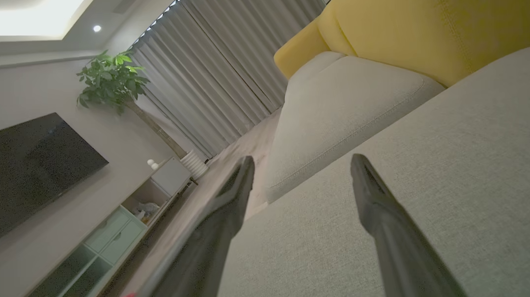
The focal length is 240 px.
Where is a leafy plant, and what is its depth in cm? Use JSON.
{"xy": [110, 77], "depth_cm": 280.0}
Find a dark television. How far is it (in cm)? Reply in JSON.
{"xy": [29, 168], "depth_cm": 188.6}
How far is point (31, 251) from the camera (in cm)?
168.4
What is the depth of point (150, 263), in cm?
188.9
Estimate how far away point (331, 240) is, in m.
0.29
